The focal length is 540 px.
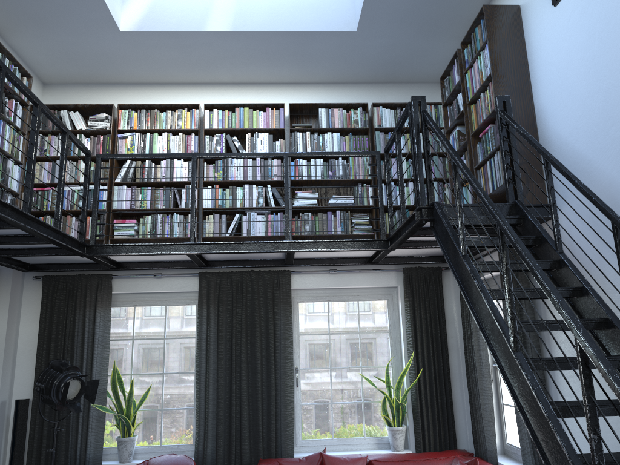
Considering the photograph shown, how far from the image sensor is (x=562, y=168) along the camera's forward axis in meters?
3.02

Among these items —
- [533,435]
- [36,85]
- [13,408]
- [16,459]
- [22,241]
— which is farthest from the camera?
[36,85]

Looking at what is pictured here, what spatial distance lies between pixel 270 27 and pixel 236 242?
2.08 m

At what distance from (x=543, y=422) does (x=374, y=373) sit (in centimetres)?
348

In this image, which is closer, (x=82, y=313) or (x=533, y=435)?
(x=533, y=435)

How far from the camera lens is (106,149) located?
218 inches

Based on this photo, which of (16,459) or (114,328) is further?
(114,328)

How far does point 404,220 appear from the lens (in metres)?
4.05

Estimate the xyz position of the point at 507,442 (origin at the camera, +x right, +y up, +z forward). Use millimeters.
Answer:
(1785, -2089, 4845)

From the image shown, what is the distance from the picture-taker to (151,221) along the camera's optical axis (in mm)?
5385

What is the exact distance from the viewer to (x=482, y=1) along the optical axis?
4.74m

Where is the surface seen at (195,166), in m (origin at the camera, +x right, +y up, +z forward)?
(-1.03, 0.40, 4.84)

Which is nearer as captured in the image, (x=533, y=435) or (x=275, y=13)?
(x=533, y=435)

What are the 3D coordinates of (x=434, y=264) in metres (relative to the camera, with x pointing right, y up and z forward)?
(1.32, -0.56, 5.68)

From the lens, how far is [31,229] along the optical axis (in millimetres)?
3562

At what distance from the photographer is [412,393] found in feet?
17.4

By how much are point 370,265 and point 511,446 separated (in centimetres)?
210

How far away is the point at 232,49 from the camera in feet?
17.7

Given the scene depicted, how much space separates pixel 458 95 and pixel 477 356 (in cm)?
242

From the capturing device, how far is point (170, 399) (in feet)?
17.6

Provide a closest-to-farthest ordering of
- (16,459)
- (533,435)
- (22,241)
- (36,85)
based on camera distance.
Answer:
(533,435)
(22,241)
(16,459)
(36,85)

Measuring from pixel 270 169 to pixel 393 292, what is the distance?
1.84m

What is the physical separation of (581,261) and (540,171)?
76 centimetres
